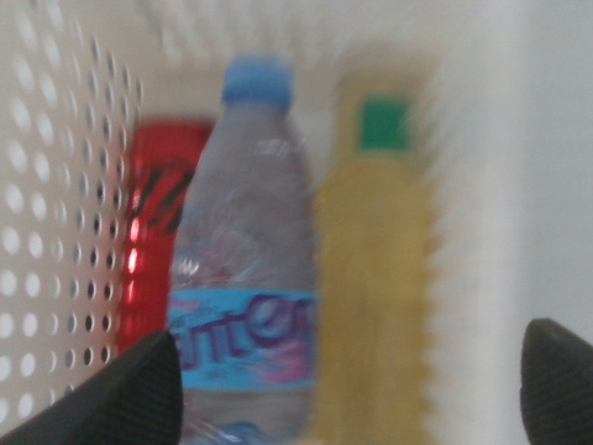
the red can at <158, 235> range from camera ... 29.2 cm
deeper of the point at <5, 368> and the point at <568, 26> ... the point at <568, 26>
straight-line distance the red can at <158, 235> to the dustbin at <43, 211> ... 7.1 cm
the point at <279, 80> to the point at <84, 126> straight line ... 9.0 cm
